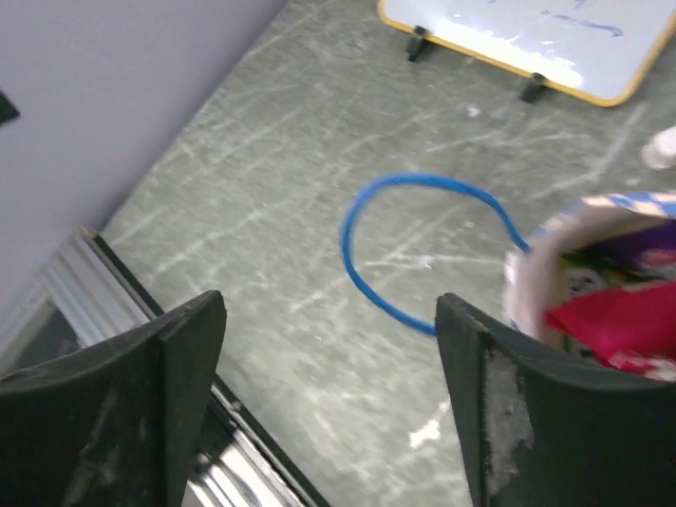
1. What depth would a depth sensor at the camera report for the surface at (76, 125)?
1. 150.1 inches
2. 39.6 inches
3. 20.3 inches
4. 77.1 inches
3
2. What's the camera's distance to the surface at (192, 130)?
1. 12.7 inches
2. 3.7 inches
3. 23.4 inches
4. 6.9 inches
3
3. Guess how far the surface at (174, 271) is from the lens.
1. 21.6 inches
2. 47.2 inches
1
4. Need to know if the surface at (349, 58) is further from the camera than the surface at (413, 489).
1. No
2. Yes
2
5. 30 inches — is the surface at (406, 199) closer than that to the camera?
1. Yes
2. No
1
6. What distance is there between the surface at (413, 489) and the surface at (406, 199)?
1. 27.2 inches
2. 18.1 inches
3. 12.0 inches
3
7. Is the surface at (276, 98) nearer than 40 inches to the camera or not?
1. No
2. Yes
2
